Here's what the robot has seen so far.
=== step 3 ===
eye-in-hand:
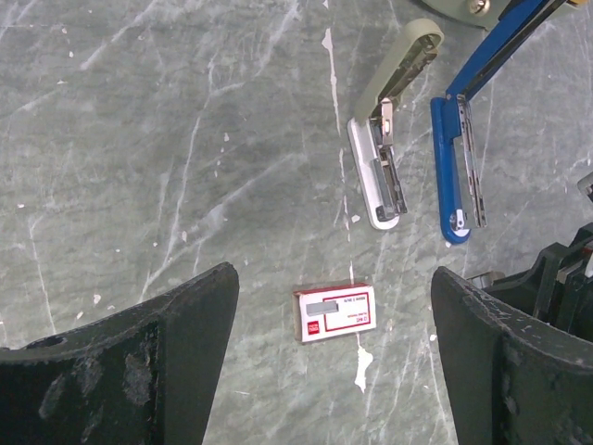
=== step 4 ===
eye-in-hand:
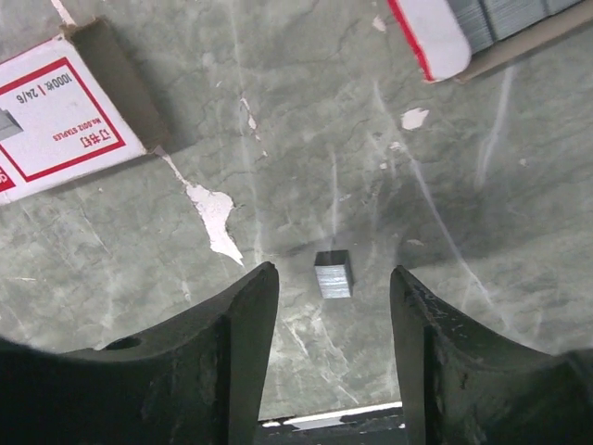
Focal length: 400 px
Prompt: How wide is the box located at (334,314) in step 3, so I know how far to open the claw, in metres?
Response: The box located at (334,314) in step 3: about 0.040 meters.

